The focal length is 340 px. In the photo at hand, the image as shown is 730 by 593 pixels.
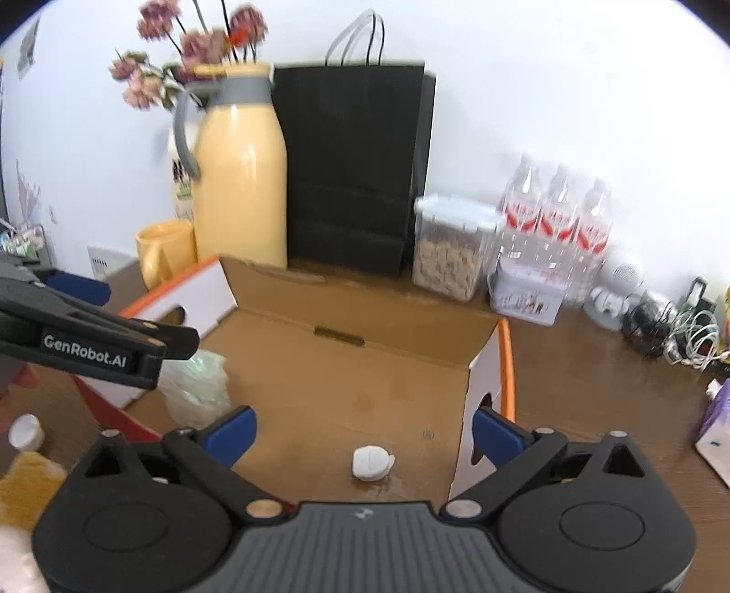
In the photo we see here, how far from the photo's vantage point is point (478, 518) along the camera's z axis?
53mm

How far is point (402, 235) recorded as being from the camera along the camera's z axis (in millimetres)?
486

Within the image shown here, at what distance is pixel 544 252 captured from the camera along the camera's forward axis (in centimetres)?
47.7

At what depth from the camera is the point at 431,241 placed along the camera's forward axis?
1.519 feet

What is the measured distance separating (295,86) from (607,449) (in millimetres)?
576

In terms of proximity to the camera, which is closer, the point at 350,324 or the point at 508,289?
the point at 350,324

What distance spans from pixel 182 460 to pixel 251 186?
1.326 feet

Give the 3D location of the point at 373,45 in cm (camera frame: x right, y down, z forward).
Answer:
(1.5, -48.8, 43.3)

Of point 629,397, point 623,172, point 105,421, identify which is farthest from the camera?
point 623,172

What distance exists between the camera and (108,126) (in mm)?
686

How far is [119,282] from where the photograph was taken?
1.503ft

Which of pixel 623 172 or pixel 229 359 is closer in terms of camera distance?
pixel 229 359

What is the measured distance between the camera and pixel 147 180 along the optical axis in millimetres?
740

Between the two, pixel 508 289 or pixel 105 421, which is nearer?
pixel 105 421

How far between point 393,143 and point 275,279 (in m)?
0.250

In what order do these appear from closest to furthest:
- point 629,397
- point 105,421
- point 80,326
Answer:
point 80,326, point 105,421, point 629,397

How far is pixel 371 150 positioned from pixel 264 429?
0.391 metres

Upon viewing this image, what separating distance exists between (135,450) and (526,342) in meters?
0.440

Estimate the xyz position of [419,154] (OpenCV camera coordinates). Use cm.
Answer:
(7.7, -24.9, 43.3)

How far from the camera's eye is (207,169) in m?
0.367

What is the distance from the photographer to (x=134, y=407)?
10.57 inches

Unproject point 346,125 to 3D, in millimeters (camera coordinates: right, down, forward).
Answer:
(-27, -299, 434)

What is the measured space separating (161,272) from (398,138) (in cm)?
37.3
